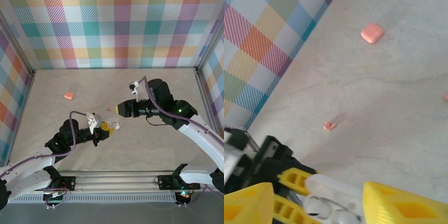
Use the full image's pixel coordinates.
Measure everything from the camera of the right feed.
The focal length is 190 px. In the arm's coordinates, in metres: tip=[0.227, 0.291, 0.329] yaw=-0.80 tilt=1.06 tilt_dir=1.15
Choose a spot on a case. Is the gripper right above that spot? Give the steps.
Case: pixel (331, 190)
Where the gripper would land: (420, 212)
Error right in the picture: about -0.031 m
Error up in the picture: about 0.012 m
Picture right, in the arm's axes = (cos(yaw), sin(yaw)) = (cos(-0.80), sin(-0.80)) = (0.697, -0.717)
Picture up, in the arm's axes = (-sin(yaw), cos(yaw)) = (0.717, 0.697)
Move = error right * picture right + error up * picture up = -0.031 * (0.697, -0.717) + 0.012 * (0.717, 0.697) = (-0.013, 0.031) m
Target = tip + move = (0.227, 0.291) + (-0.013, 0.031) = (0.214, 0.322) m
Length of the move = sqrt((-0.013)^2 + 0.031^2) = 0.034 m
Lined up (within 0.02 m)? 0.034 >= 0.02, so no
